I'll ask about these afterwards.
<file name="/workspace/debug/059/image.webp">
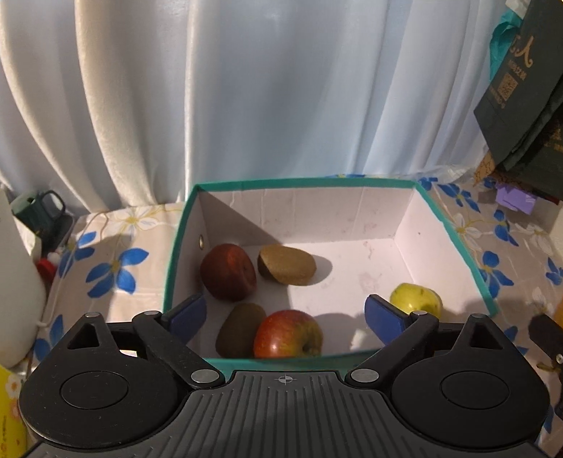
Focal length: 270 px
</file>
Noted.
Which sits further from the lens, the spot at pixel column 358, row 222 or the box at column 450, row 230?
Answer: The spot at pixel column 358, row 222.
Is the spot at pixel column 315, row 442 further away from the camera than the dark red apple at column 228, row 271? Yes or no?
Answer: No.
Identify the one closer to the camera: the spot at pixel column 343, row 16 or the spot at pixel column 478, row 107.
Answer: The spot at pixel column 343, row 16.
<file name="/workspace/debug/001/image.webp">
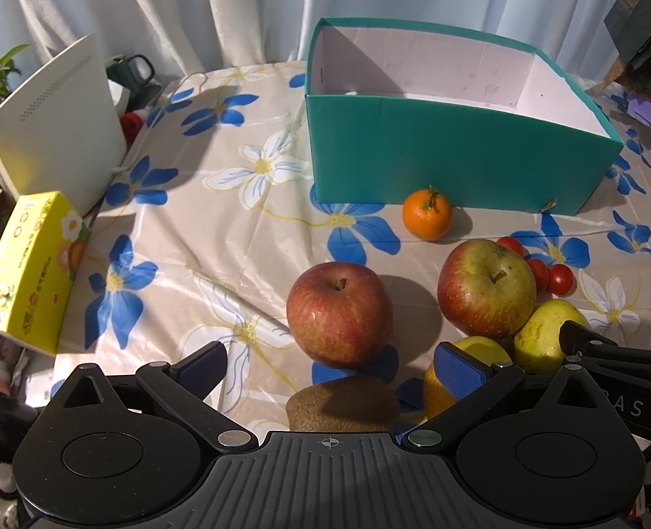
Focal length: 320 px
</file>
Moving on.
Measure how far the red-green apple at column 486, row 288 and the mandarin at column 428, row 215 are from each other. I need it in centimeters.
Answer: 8.0 cm.
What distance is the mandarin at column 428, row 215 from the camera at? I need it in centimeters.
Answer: 23.3 cm.
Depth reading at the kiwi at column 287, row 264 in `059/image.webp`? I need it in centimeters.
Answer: 31.2 cm.
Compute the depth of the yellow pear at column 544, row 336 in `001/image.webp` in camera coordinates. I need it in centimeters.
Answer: 16.5 cm.
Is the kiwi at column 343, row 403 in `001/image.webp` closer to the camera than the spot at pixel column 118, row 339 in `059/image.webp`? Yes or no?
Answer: No.
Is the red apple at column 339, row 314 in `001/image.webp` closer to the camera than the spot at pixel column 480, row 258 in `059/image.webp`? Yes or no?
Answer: Yes.
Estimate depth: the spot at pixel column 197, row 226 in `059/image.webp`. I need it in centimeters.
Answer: 30.5 cm.
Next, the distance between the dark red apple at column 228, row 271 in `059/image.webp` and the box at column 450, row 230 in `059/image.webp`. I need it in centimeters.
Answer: 24.6 cm.
